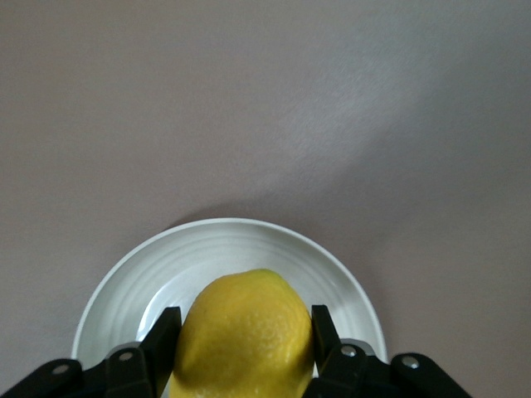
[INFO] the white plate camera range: 21.1 centimetres
